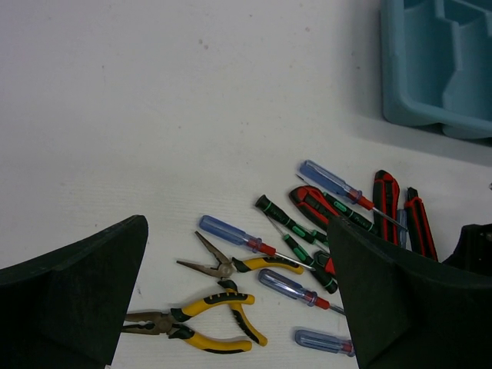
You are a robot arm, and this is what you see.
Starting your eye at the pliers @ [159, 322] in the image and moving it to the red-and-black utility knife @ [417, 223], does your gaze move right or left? right
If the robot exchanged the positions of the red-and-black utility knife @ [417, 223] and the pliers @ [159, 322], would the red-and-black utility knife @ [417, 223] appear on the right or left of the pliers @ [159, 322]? left
